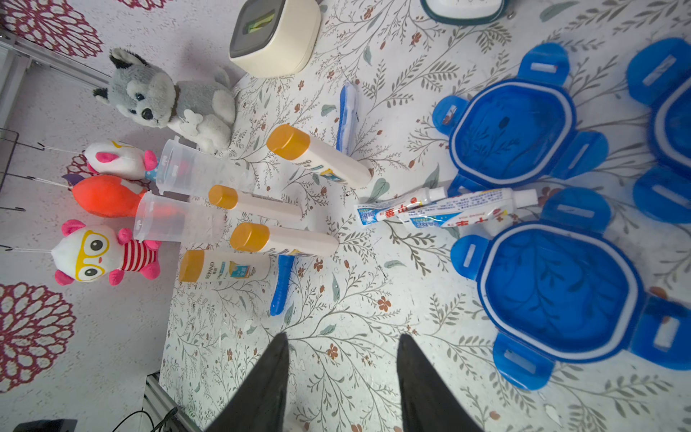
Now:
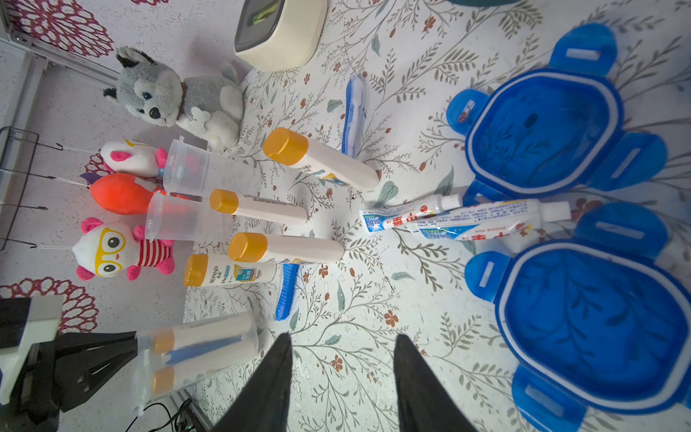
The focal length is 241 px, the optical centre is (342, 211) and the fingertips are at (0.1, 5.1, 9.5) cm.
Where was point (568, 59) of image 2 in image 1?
[532, 71]
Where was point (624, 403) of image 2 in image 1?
[583, 353]
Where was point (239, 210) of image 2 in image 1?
[238, 205]
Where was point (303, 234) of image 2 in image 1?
[299, 229]
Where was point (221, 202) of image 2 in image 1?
[222, 197]
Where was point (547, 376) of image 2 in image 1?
[522, 340]
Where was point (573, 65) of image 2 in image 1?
[537, 76]
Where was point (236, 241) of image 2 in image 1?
[240, 230]
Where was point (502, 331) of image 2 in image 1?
[484, 305]
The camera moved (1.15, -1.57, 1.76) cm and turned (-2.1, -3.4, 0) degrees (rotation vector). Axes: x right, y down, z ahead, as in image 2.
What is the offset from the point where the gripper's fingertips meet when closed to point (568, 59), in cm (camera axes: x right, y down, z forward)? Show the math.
Match in image 1: (532, 71)
Lens distortion: small
Without the rotation = (532, 71) rotated by (2.1, 3.4, 0) degrees = (561, 51)
Parallax in y = 51 − 59 = -8 px, too small to triangulate
Depth by eye ≈ 16.1 cm
Right of the camera ≈ 15.1 cm
Down from the camera ≈ -9.5 cm
Offset = (right, down, depth) − fingertips = (15.1, -9.5, 16.1) − (0.1, 5.1, 9.5) = (15.0, -14.6, 6.6) cm
Between the fingers? no
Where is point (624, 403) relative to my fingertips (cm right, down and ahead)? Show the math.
Match in image 1: (583, 353)
Lens distortion: small
Without the rotation = (583, 353) rotated by (2.1, 3.4, 0) degrees = (608, 350)
Parallax in y = 350 − 403 = -53 px
Pixels from centre = 350 − 211 = 139 px
Depth = (focal length × move down − pixels from centre × move ahead) ÷ parallax = (241 × (-1.57) − 139 × 1.76) ÷ (-53) = (-378.37 − 244.64) ÷ (-53) = -623.01 ÷ (-53) = 11.8 cm
Right of the camera ≈ 13.8 cm
Down from the camera ≈ 8.8 cm
Offset = (right, down, depth) − fingertips = (13.8, 8.8, 11.8) − (0.1, 5.1, 9.5) = (13.7, 3.7, 2.3) cm
Between the fingers? no
